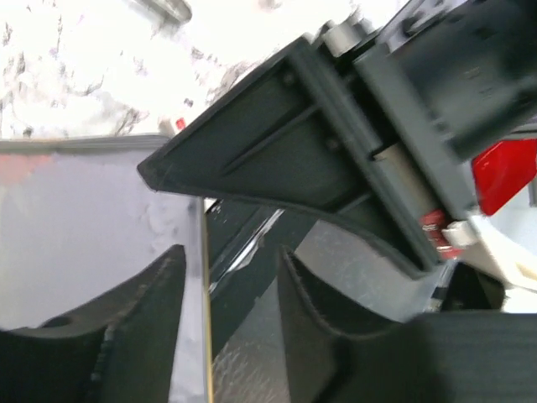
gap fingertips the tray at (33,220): 18.6 cm.
